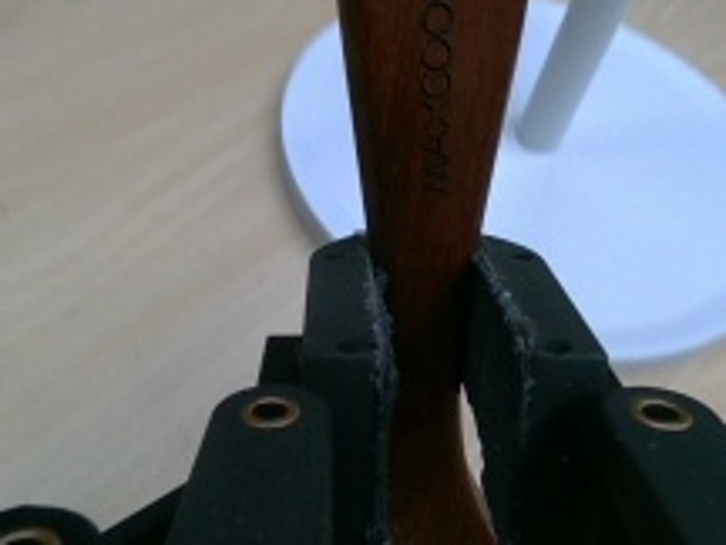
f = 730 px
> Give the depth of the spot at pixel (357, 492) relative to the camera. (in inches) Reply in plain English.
From the lens, the spot at pixel (357, 492) is about 3.0 in away.
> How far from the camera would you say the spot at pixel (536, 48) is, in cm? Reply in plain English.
From the viewpoint of this photo, the spot at pixel (536, 48) is 33.6 cm away.
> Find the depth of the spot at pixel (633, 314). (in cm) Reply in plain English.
The spot at pixel (633, 314) lies at roughly 25.0 cm from the camera.
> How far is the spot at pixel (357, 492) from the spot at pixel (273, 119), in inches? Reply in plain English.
A straight line from the spot at pixel (357, 492) to the spot at pixel (273, 119) would be 9.4 in long.
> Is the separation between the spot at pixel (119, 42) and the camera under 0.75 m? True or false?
true
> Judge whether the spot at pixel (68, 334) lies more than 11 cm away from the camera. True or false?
true
